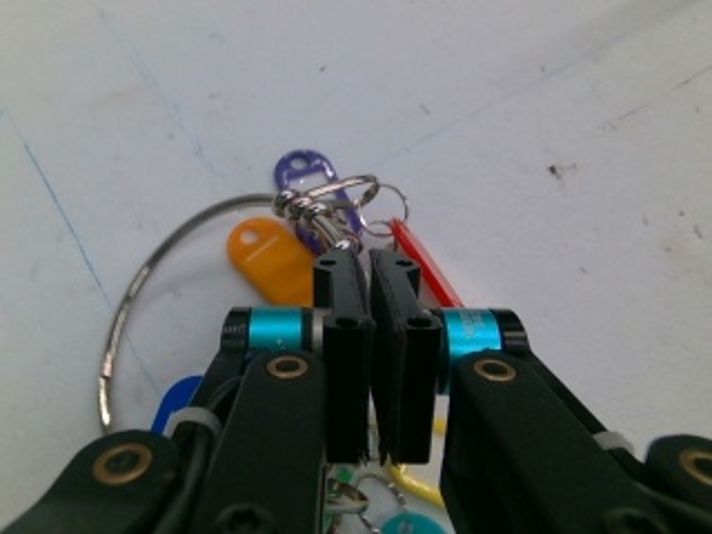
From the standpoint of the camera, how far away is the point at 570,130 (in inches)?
8.37

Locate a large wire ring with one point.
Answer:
(145,290)

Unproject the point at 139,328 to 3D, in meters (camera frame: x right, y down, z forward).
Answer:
(-0.068, 0.019, 0.147)

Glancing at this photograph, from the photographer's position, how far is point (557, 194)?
19.6 centimetres

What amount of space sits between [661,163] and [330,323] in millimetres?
192

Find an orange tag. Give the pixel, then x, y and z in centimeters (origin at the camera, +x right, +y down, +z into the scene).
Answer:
[268,256], at (-3.0, -0.3, 16.2)

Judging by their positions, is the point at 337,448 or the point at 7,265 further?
the point at 7,265

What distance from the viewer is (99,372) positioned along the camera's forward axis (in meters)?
0.139

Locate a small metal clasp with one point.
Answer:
(323, 205)

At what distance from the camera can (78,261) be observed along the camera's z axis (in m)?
0.153

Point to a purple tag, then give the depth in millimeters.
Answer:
[303, 174], 181 millimeters

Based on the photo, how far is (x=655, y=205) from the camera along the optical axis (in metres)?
0.201

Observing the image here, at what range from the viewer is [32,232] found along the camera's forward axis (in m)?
0.154

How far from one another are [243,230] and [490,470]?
0.407ft

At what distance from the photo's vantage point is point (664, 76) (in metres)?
0.237

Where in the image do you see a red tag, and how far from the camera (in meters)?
(432, 272), 0.170 meters

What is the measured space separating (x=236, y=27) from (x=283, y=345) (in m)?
0.178

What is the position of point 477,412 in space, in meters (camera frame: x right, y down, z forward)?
(0.016, 0.020, 0.067)

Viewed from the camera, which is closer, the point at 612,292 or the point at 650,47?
the point at 612,292

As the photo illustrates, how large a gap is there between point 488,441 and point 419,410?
2.2 cm

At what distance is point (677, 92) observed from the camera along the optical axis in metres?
0.234

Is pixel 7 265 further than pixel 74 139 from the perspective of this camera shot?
No
